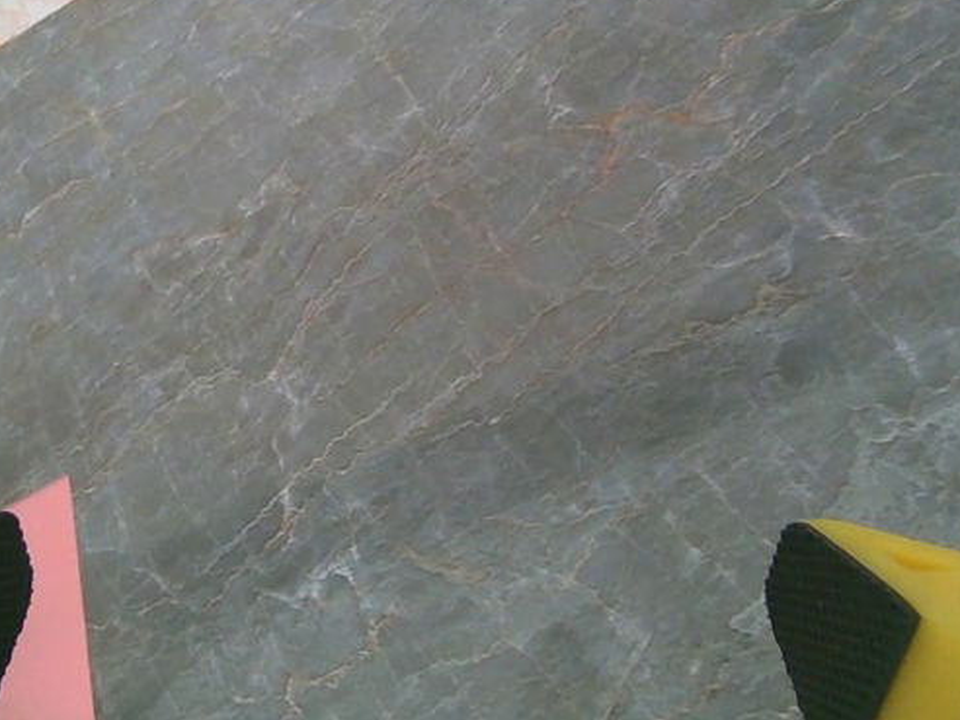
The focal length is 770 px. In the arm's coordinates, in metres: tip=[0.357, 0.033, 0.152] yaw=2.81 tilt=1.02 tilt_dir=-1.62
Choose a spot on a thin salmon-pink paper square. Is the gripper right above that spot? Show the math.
Thin salmon-pink paper square: pixel (47, 687)
Going straight down, the gripper lands at: (609, 620)
Offset right in the image ≈ -0.192 m
Offset up in the image ≈ -0.016 m
Image right, in the arm's axes = (cos(yaw), sin(yaw)) = (cos(2.81), sin(2.81)) = (-0.946, 0.326)
Image up, in the arm's axes = (-sin(yaw), cos(yaw)) = (-0.326, -0.946)
Move = offset right * image right + offset up * image up = -0.192 * (-0.946, 0.326) + (-0.016) * (-0.326, -0.946) = (0.187, -0.047) m
Goal = tip + move = (0.357, 0.033) + (0.187, -0.047) = (0.544, -0.014) m
Length of the move = sqrt(0.187^2 + (-0.047)^2) = 0.193 m
Lined up (within 0.02 m)? 0.193 >= 0.02, so no
